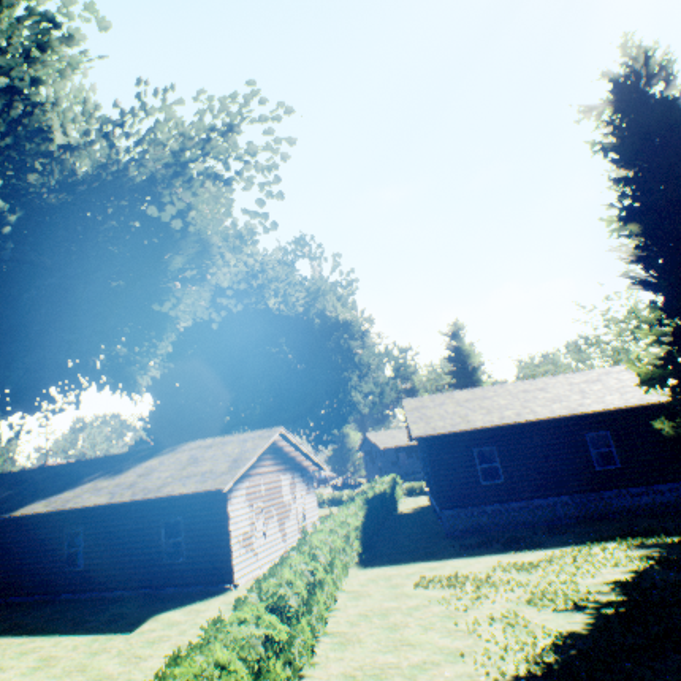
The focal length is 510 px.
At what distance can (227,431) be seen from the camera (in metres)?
45.0

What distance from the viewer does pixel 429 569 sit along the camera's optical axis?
63.2 feet

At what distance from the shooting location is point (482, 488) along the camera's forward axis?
25416mm

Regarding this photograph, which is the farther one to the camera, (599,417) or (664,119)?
(599,417)

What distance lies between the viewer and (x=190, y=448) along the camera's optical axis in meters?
25.2

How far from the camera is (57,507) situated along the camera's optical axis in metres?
20.9

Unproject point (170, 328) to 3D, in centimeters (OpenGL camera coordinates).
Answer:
(-671, 52, -1912)

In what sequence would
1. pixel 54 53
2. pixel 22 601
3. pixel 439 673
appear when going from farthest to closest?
1. pixel 22 601
2. pixel 54 53
3. pixel 439 673

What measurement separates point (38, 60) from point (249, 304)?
70.6 ft

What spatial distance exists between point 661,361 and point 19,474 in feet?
110

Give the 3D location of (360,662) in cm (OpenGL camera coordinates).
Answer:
(29, -666, -1163)

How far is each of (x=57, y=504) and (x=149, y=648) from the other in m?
10.2

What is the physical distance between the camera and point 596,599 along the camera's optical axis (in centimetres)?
1408

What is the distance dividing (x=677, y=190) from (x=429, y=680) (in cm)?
2251

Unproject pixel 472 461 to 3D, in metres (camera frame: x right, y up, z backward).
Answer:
(5.99, -5.51, -25.67)

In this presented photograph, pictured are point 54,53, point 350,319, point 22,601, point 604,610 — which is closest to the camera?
point 604,610

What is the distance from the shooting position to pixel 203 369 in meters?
40.4

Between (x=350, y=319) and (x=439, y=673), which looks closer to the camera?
(x=439, y=673)

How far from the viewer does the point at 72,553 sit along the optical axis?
964 inches

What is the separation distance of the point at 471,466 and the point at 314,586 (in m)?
13.8

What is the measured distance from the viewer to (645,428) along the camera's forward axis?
82.8 feet

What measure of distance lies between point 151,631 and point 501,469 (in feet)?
54.2

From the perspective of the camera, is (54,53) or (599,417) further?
(599,417)
